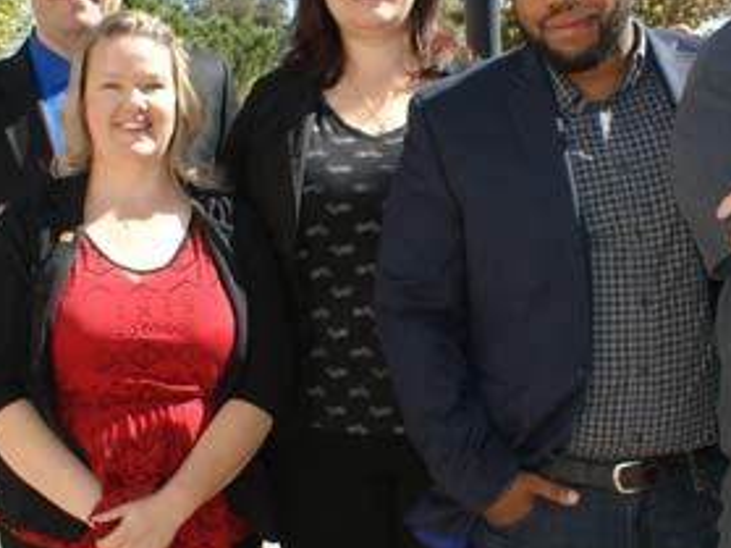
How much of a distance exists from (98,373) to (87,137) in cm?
56

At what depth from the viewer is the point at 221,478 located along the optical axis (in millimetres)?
2846

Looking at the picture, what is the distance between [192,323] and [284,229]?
37cm

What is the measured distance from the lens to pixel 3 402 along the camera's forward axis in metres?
2.80

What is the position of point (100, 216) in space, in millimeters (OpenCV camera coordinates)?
(-566, -123, 2953)

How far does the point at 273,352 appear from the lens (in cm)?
292

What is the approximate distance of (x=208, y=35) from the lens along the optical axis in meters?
33.3

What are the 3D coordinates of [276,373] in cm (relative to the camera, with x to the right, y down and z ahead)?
(-19, 21, 291)

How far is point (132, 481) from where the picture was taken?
2794 millimetres

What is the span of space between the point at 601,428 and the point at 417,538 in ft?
1.65

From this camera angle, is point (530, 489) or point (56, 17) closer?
point (530, 489)

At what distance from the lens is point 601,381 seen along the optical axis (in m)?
2.73

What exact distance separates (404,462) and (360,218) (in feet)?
1.78

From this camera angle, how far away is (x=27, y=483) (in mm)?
2818

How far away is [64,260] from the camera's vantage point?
9.28ft

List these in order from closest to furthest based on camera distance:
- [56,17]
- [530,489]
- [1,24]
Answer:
[530,489] < [56,17] < [1,24]

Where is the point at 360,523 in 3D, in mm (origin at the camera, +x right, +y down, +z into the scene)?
(-13, 545, 3056)

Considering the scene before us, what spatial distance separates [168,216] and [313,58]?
1.78 feet

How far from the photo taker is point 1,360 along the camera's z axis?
9.23 feet

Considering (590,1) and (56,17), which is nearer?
(590,1)

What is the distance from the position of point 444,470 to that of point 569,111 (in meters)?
0.78

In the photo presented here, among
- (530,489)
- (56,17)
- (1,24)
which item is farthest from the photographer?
(1,24)
